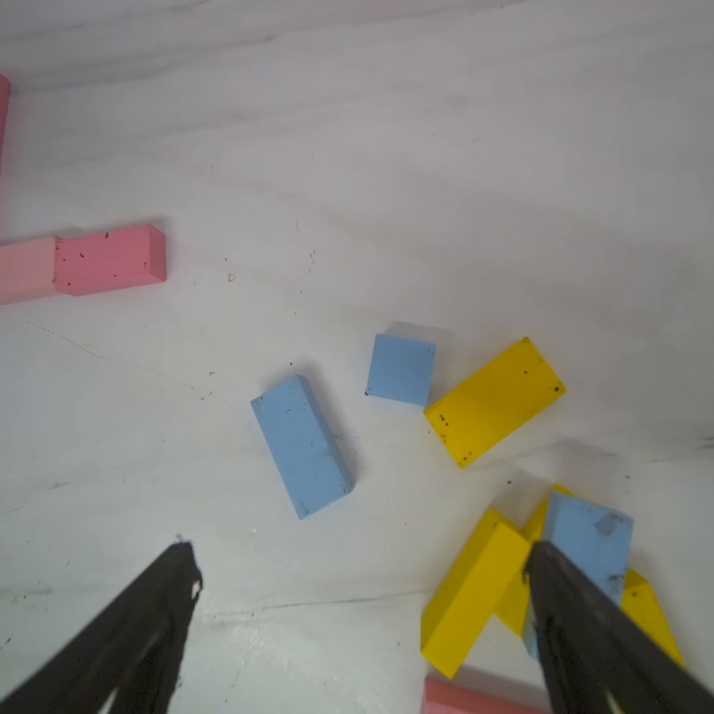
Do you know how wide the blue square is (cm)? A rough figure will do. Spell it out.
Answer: three centimetres
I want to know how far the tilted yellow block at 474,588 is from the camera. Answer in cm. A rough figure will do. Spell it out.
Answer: seventeen centimetres
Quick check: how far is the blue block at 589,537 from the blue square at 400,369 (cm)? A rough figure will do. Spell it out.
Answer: ten centimetres
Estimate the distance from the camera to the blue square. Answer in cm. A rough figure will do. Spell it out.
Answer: twenty centimetres
